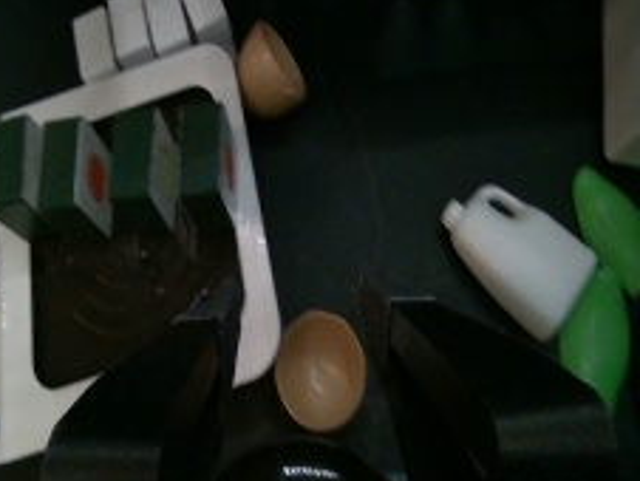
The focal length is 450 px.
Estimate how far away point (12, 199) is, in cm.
21.6
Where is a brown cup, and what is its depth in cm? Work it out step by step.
Pixel: (318, 369)
Edges: (276, 370), (366, 370)
Size in the image = 366 - 276 = 90 px
Real size ≈ 4.4 cm
Depth = focal length · real size / size in the image = 450 · 4.4 / 90 = 22.0 cm
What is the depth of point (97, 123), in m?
0.267
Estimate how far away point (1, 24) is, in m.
0.343
